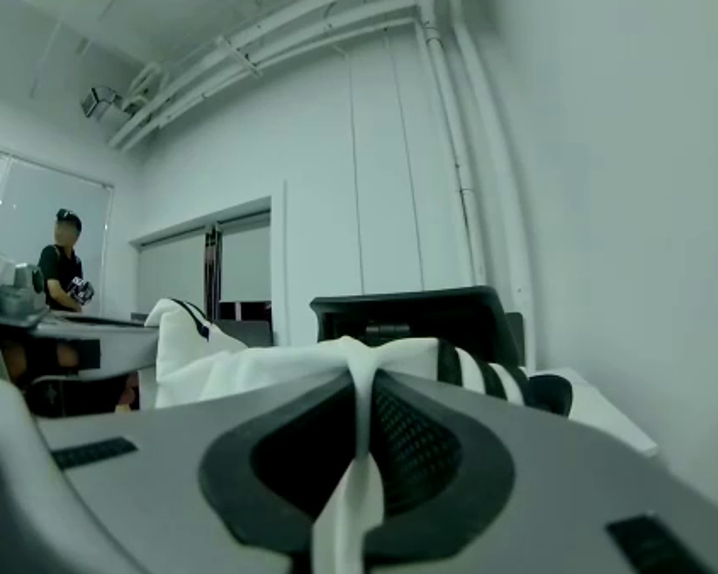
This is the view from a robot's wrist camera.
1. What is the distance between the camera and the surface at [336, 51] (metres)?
1.334 m
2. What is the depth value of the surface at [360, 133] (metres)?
1.280 m
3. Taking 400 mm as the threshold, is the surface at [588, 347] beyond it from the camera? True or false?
true
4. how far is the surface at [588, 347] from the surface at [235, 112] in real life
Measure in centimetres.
267.3 cm
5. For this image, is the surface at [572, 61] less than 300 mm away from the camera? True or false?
false
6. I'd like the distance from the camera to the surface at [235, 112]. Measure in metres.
1.672 m
